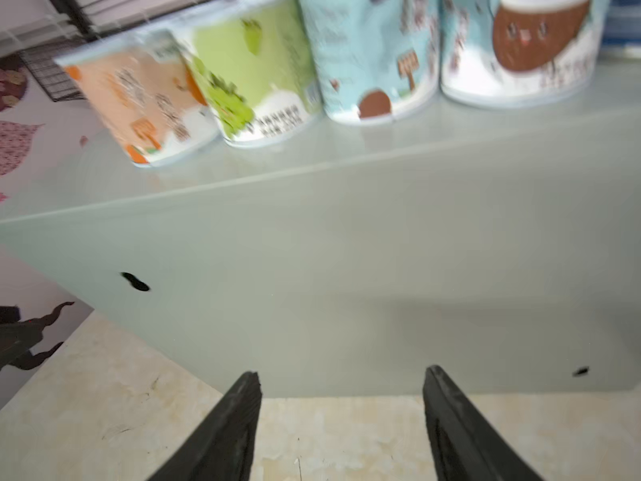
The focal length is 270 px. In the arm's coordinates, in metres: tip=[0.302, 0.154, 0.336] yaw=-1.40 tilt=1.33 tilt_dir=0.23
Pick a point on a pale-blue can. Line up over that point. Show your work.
Pale-blue can: pixel (371, 62)
Spot straight below the gripper: below the picture
Gap right in the picture: about 0.033 m
Gap up in the picture: about 0.115 m
Picture right, in the arm's axes = (cos(yaw), sin(yaw)) = (cos(-1.40), sin(-1.40)) = (0.170, -0.985)
Picture up, in the arm's axes = (-sin(yaw), cos(yaw)) = (0.985, 0.170)
Move = gap right * picture right + gap up * picture up = 0.033 * (0.170, -0.985) + 0.115 * (0.985, 0.170) = (0.119, -0.013) m
New position = tip + move = (0.302, 0.154) + (0.119, -0.013) = (0.421, 0.141) m
Length of the move = sqrt(0.119^2 + (-0.013)^2) = 0.120 m
Lined up before the move (within 0.02 m)? 0.120 >= 0.02, so no
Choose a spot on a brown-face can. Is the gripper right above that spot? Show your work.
Brown-face can: pixel (525, 50)
Spot straight below the gripper: below the picture
Gap right in the picture: about 0.099 m
Gap up in the picture: about 0.099 m
Picture right, in the arm's axes = (cos(yaw), sin(yaw)) = (cos(-1.40), sin(-1.40)) = (0.170, -0.985)
Picture up, in the arm's axes = (-sin(yaw), cos(yaw)) = (0.985, 0.170)
Move = gap right * picture right + gap up * picture up = 0.099 * (0.170, -0.985) + 0.099 * (0.985, 0.170) = (0.114, -0.081) m
New position = tip + move = (0.302, 0.154) + (0.114, -0.081) = (0.416, 0.073) m
Length of the move = sqrt(0.114^2 + (-0.081)^2) = 0.140 m
Lined up (within 0.02 m)? 0.140 >= 0.02, so no
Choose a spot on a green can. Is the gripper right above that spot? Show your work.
Green can: pixel (254, 83)
Spot straight below the gripper: below the picture
Gap right in the picture: about -0.027 m
Gap up in the picture: about 0.111 m
Picture right, in the arm's axes = (cos(yaw), sin(yaw)) = (cos(-1.40), sin(-1.40)) = (0.170, -0.985)
Picture up, in the arm's axes = (-sin(yaw), cos(yaw)) = (0.985, 0.170)
Move = gap right * picture right + gap up * picture up = -0.027 * (0.170, -0.985) + 0.111 * (0.985, 0.170) = (0.105, 0.045) m
New position = tip + move = (0.302, 0.154) + (0.105, 0.045) = (0.407, 0.199) m
Length of the move = sqrt(0.105^2 + 0.045^2) = 0.114 m
Lined up (within 0.02 m)? 0.114 >= 0.02, so no
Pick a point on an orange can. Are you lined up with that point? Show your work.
Orange can: pixel (142, 108)
Spot straight below the gripper: below the picture
Gap right in the picture: about -0.100 m
Gap up in the picture: about 0.124 m
Picture right, in the arm's axes = (cos(yaw), sin(yaw)) = (cos(-1.40), sin(-1.40)) = (0.170, -0.985)
Picture up, in the arm's axes = (-sin(yaw), cos(yaw)) = (0.985, 0.170)
Move = gap right * picture right + gap up * picture up = -0.100 * (0.170, -0.985) + 0.124 * (0.985, 0.170) = (0.105, 0.120) m
New position = tip + move = (0.302, 0.154) + (0.105, 0.120) = (0.407, 0.274) m
Length of the move = sqrt(0.105^2 + 0.120^2) = 0.159 m
Lined up (within 0.02 m)? 0.159 >= 0.02, so no
